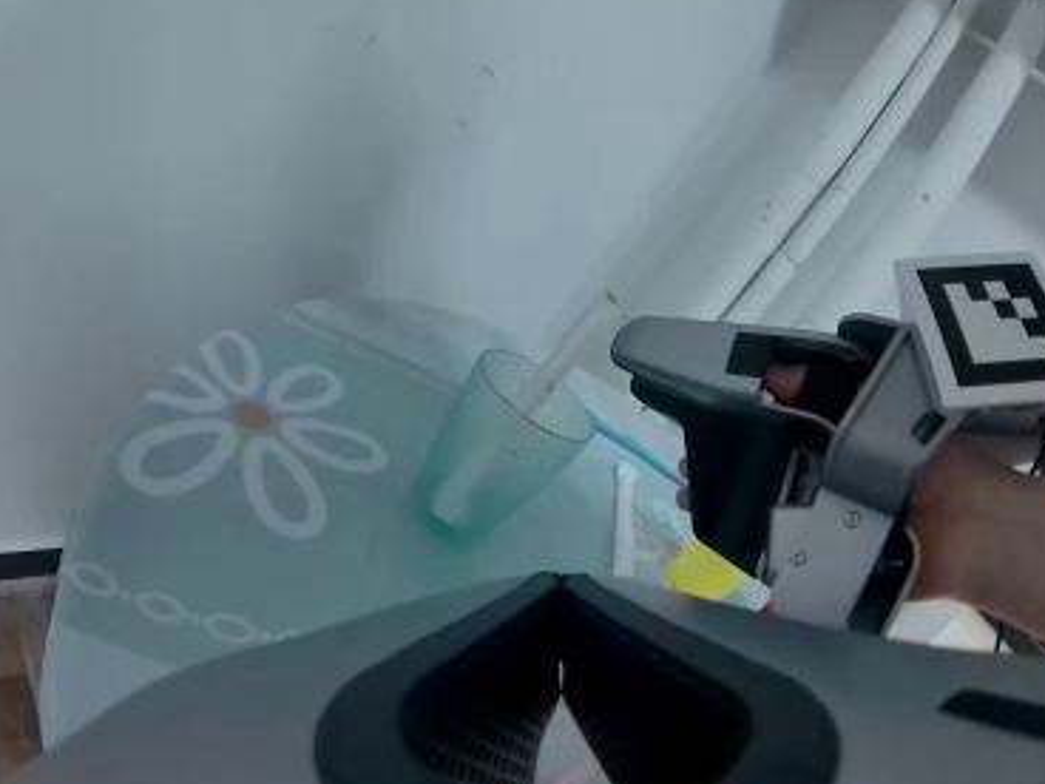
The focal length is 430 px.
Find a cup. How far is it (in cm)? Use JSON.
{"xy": [498, 450], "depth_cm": 20.9}
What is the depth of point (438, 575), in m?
0.213
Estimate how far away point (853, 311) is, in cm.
62.9
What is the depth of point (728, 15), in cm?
67.4
